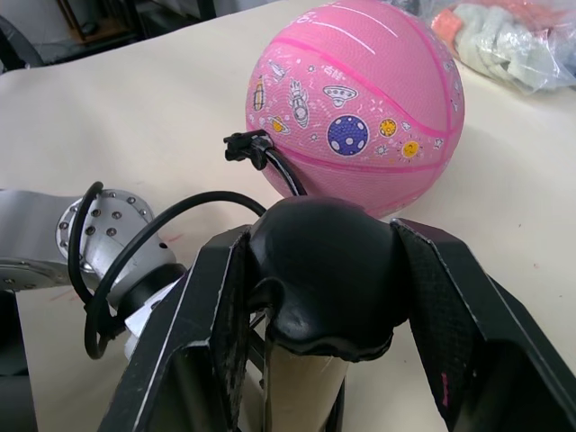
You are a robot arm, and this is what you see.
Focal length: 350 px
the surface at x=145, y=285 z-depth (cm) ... 21.7
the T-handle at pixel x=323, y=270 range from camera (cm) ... 7.5
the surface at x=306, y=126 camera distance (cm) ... 24.4
